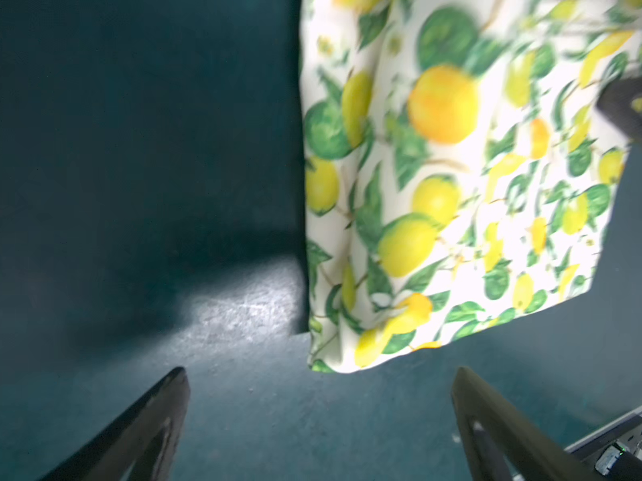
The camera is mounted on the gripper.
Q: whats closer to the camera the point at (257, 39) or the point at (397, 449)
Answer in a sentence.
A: Weighing the point at (257, 39) against the point at (397, 449) for camera distance, the nearer is the point at (257, 39).
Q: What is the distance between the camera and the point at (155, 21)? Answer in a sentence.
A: From the viewpoint of this photo, the point at (155, 21) is 8.7 centimeters away.
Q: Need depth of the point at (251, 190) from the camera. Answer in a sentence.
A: From the viewpoint of this photo, the point at (251, 190) is 11.1 centimeters away.
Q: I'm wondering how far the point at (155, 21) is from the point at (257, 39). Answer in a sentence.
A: A string stretched from the point at (257, 39) to the point at (155, 21) would measure 3.3 centimeters.
